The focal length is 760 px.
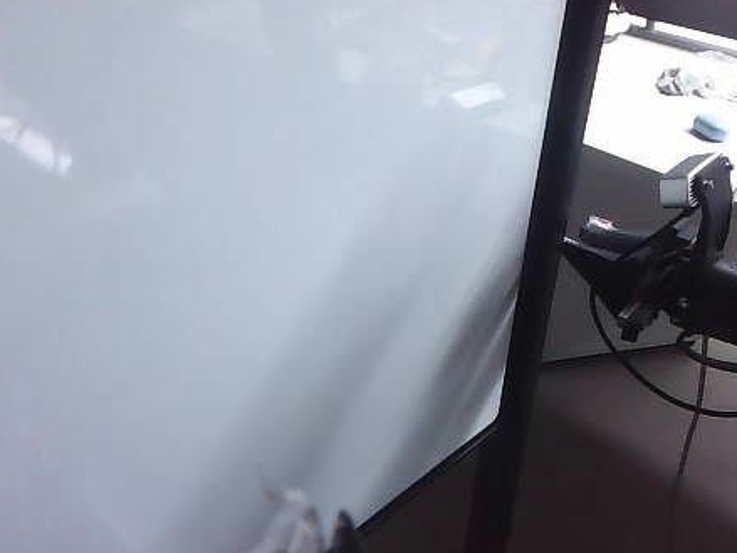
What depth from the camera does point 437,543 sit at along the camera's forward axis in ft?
4.80

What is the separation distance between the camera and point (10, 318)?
0.32 meters

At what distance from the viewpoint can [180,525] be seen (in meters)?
0.45

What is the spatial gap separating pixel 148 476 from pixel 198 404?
4.4cm

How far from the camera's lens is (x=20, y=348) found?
12.81 inches

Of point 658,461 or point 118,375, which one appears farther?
point 658,461

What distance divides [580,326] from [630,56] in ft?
2.09

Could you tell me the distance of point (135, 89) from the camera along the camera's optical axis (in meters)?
0.31

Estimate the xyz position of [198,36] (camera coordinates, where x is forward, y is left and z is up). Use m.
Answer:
(0.323, 0.072, 0.102)

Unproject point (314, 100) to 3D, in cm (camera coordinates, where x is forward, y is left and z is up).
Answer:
(38.4, 2.7, 9.0)

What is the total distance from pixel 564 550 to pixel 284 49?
1276mm

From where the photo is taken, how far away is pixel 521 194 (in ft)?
1.90

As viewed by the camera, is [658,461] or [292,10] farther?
[658,461]

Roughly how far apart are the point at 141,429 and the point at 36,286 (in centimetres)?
10.8

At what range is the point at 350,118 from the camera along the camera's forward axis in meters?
0.41

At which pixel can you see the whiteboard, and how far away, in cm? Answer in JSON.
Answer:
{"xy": [182, 167], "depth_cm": 34.4}

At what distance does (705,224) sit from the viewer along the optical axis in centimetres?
54.0

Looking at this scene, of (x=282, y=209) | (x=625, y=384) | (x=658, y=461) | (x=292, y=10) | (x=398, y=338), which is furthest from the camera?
(x=625, y=384)
